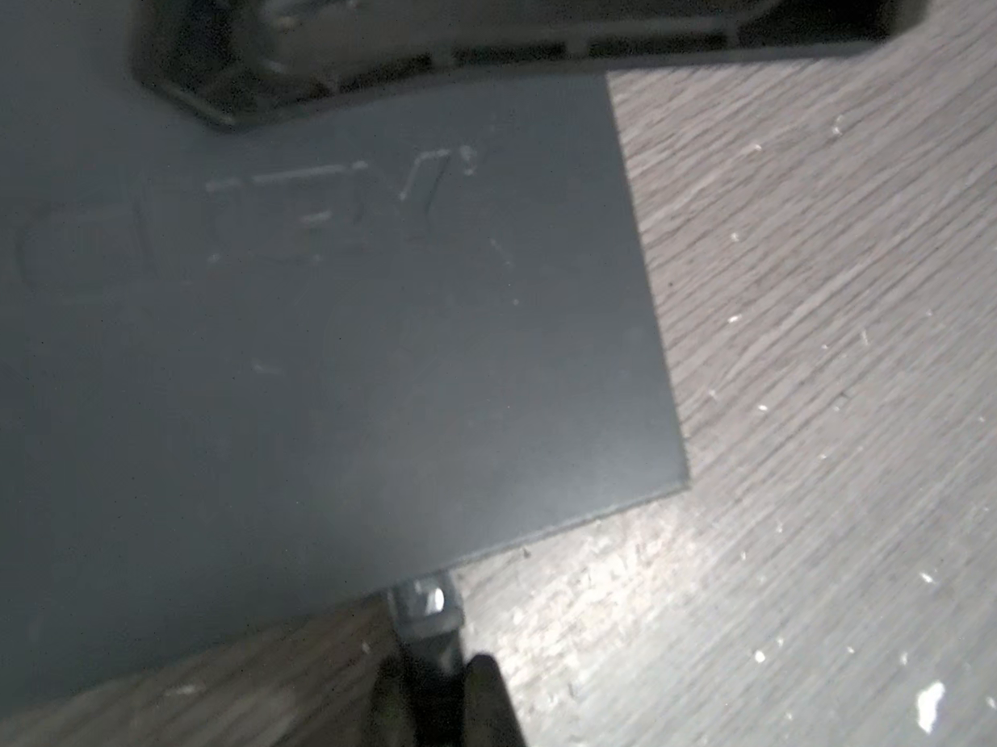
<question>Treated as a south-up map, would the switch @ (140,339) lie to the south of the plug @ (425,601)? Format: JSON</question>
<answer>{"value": "yes"}</answer>
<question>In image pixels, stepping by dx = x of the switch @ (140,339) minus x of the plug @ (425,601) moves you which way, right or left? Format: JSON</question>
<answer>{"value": "left"}</answer>
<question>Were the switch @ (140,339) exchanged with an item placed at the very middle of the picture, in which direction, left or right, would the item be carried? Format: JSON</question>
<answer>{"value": "left"}</answer>
